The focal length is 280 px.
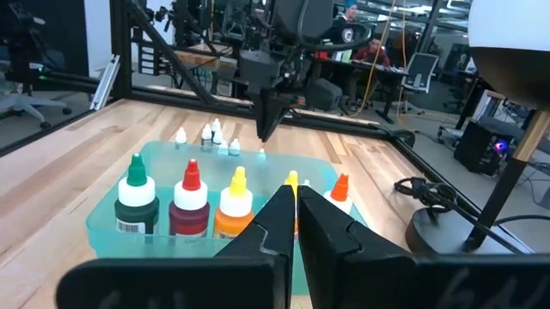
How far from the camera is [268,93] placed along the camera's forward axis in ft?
1.33

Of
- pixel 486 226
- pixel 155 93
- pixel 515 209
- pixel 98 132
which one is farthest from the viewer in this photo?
pixel 515 209

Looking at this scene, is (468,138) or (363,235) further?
(468,138)

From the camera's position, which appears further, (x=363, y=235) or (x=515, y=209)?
(x=515, y=209)

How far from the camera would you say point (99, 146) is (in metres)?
0.48

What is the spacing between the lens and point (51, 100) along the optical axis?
291.4 cm

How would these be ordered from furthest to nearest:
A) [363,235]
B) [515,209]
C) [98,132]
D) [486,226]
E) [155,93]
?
1. [515,209]
2. [155,93]
3. [98,132]
4. [486,226]
5. [363,235]

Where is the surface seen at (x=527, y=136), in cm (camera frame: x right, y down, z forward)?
(27.6, -1.9, 30.1)

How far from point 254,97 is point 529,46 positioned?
30.0 cm

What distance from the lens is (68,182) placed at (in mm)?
376

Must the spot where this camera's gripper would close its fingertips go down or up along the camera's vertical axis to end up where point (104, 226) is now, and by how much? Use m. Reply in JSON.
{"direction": "down", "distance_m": 0.042}

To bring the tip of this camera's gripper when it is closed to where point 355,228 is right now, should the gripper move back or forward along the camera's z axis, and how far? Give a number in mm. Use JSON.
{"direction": "back", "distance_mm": 38}

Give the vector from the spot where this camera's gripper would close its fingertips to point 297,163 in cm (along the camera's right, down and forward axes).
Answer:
(2.3, -0.5, 28.3)

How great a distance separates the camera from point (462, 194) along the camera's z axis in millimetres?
491

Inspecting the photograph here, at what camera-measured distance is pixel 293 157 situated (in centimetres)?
38.7

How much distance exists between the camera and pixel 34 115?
2.56 m

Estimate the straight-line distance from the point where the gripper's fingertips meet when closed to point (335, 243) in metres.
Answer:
0.04

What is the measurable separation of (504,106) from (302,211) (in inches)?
171.97

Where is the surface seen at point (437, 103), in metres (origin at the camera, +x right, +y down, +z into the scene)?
(2.680, -0.829, 4.539)

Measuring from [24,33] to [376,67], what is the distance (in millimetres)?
4174

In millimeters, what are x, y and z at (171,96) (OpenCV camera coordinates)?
(-287, -161, 781)

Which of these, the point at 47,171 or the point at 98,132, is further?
the point at 98,132

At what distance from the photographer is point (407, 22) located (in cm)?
408.9

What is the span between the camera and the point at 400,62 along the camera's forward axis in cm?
425.6

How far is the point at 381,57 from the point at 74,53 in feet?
13.05

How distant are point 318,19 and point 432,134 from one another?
4449 millimetres

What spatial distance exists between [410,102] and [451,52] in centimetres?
93.5
